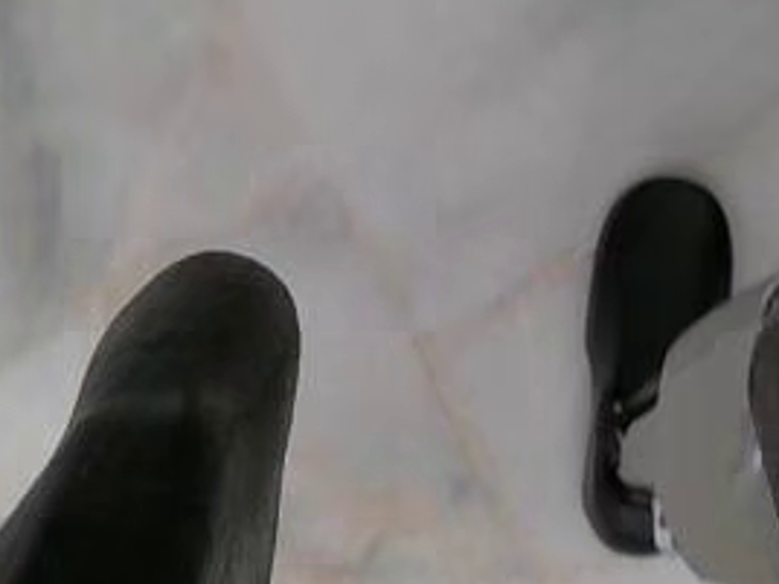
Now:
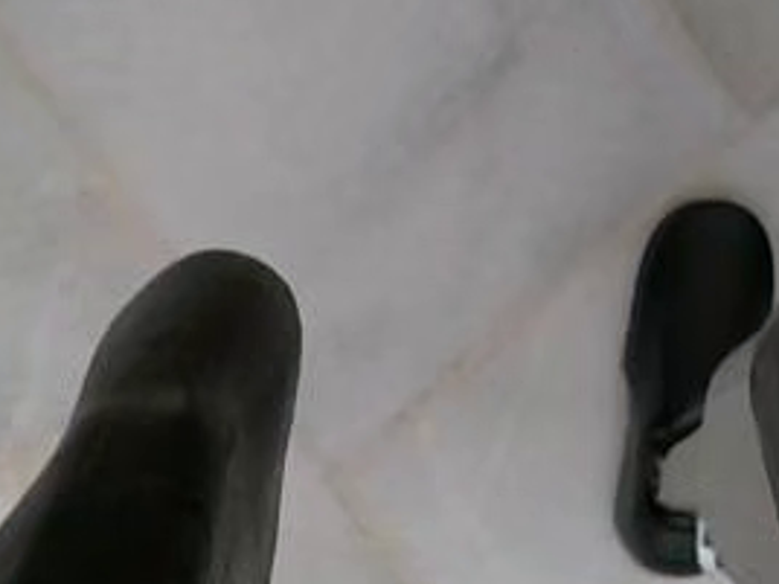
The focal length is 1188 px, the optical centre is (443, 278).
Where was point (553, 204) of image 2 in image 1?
[681, 105]
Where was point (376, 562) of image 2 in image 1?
[456, 449]
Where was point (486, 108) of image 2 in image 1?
[625, 1]
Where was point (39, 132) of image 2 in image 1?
out of view
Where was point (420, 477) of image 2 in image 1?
[511, 368]
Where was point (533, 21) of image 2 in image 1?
out of view
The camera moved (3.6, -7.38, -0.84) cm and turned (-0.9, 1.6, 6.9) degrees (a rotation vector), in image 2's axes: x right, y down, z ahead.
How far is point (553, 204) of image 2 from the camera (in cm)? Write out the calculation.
In image 1: (681, 105)
Lens distortion: small
Without the rotation = (681, 105) rotated by (0.9, -1.6, -6.9) degrees = (624, 62)
Shift in y = 62 - 204 = -142 px
Pixels from centre = 62 - 278 = -216 px
Depth = (focal length * move down - pixels from centre * move ahead) / shift = (1188 * (-7.38) - (-216) * (-0.84)) / (-142) = (-8767.44 - 181.44) / (-142) = -8948.88 / (-142) = 63.0 cm
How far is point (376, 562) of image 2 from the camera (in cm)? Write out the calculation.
In image 1: (456, 449)
Lens distortion: small
Without the rotation = (456, 449) rotated by (0.9, -1.6, -6.9) degrees = (442, 429)
Shift in y = 429 - 562 = -133 px
Pixels from centre = 429 - 278 = 151 px
Depth = (focal length * move down - pixels from centre * move ahead) / shift = (1188 * (-7.38) - 151 * (-0.84)) / (-133) = (-8767.44 - (-126.84)) / (-133) = -8640.6 / (-133) = 65.0 cm
